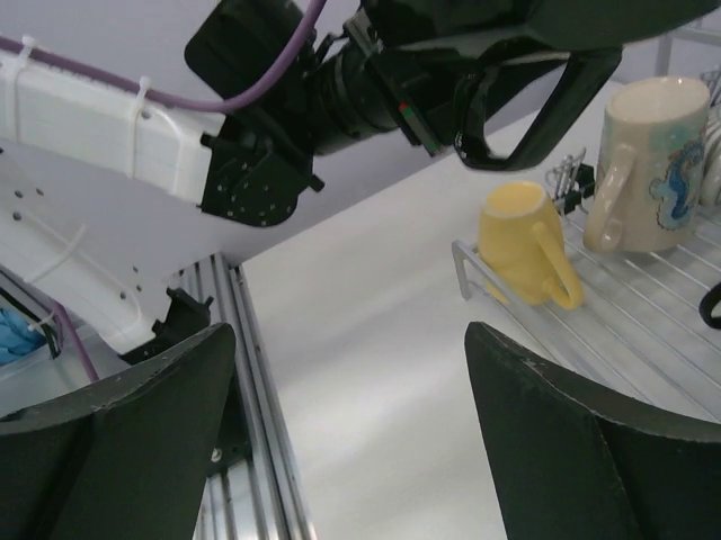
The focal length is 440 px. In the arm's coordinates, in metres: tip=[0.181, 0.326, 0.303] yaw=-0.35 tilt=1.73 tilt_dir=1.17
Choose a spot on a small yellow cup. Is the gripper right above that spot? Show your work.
Small yellow cup: pixel (522, 235)
Where the gripper would land: below the picture
Error right in the picture ~ 0.105 m
Error up in the picture ~ 0.209 m
Picture right, in the arm's axes = (cos(yaw), sin(yaw)) = (cos(-0.35), sin(-0.35)) = (0.939, -0.343)
Picture up, in the arm's axes = (-sin(yaw), cos(yaw)) = (0.343, 0.939)
Move = error right * picture right + error up * picture up = 0.105 * (0.939, -0.343) + 0.209 * (0.343, 0.939) = (0.170, 0.160) m
Goal = tip + move = (0.181, 0.326) + (0.170, 0.160) = (0.351, 0.486) m
Distance to move = sqrt(0.170**2 + 0.160**2) = 0.233 m
Lined up (within 0.02 m)? 0.233 >= 0.02, so no
